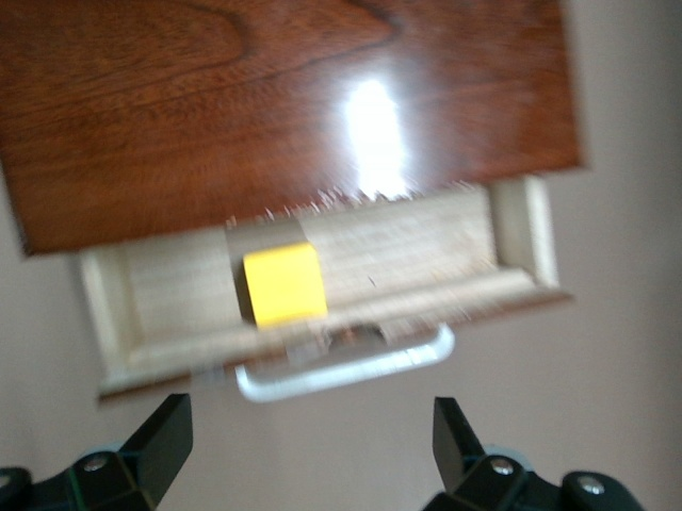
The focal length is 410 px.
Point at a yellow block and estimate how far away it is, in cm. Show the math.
Pixel: (282, 276)
Opposite edges: (248, 291), (321, 277)
Size in pixels = √((321 - 248)² + (291 - 277)²) = 74 px
True size ≈ 5.5 cm
Distance = focal length · true size / size in pixels = 410 · 5.5 / 74 = 30.5 cm
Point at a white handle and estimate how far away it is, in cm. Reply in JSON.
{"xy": [261, 388], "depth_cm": 30.2}
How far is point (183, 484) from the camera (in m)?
0.451
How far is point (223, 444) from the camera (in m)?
0.457
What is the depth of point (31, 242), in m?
0.227
